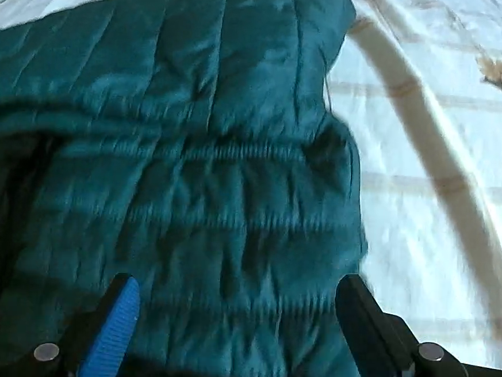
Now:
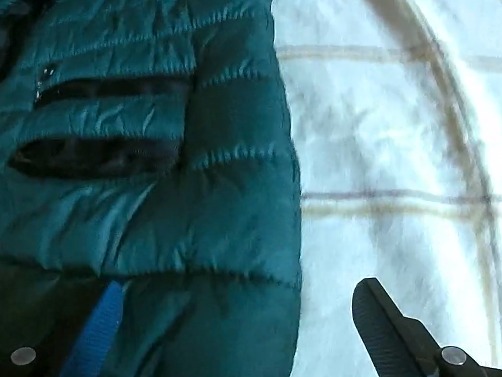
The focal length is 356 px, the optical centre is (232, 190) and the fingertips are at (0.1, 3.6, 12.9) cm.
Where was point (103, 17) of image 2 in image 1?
[141, 227]
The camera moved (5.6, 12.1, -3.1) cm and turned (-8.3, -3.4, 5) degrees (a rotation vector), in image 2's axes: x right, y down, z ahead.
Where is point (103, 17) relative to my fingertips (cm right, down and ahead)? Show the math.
Match in image 1: (141, 227)
Lens distortion: too large to triangulate
Depth ≈ 21.9 cm
Right of the camera ≈ -9.2 cm
Down from the camera ≈ -12.3 cm
From the fingertips = (right, down, depth) - fingertips = (-9.2, -12.3, 21.9) - (0.1, 3.6, 12.9) = (-9.3, -15.9, 9.0) cm
Between the fingers? no
